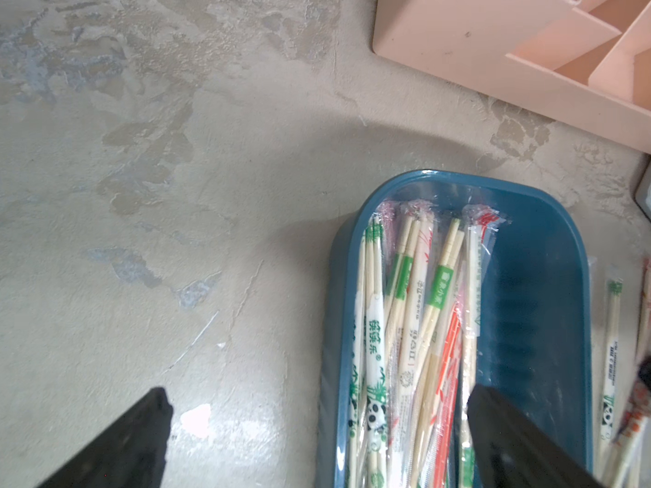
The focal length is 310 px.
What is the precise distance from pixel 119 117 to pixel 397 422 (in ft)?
0.822

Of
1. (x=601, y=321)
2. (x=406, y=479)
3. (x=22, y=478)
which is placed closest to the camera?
(x=22, y=478)

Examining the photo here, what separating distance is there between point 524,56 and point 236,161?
22.8cm

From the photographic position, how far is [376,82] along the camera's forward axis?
0.230m

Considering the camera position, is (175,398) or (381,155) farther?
(381,155)

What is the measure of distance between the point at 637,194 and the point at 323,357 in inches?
13.81

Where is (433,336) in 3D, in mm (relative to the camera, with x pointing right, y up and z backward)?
(76, -60, -219)

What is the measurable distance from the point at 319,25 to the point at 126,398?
0.258m

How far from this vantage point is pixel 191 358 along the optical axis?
0.189m

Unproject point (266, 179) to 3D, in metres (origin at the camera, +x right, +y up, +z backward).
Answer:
(-0.040, 0.040, -0.205)

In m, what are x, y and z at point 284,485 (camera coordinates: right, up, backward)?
(-0.026, -0.142, -0.202)

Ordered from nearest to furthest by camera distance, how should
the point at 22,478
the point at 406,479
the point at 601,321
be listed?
the point at 22,478 < the point at 406,479 < the point at 601,321

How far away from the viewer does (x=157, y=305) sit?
0.607 feet

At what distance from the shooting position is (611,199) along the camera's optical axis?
0.986 ft

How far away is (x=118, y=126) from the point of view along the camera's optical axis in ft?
0.597

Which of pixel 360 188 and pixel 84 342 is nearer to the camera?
pixel 84 342

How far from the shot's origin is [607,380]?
285mm

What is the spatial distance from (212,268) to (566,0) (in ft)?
0.786

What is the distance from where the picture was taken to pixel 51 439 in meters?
0.168

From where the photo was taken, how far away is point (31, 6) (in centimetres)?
17.2

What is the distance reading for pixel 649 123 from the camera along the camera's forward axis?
25.5cm

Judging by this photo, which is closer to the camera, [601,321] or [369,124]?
[369,124]

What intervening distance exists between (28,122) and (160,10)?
0.098 meters
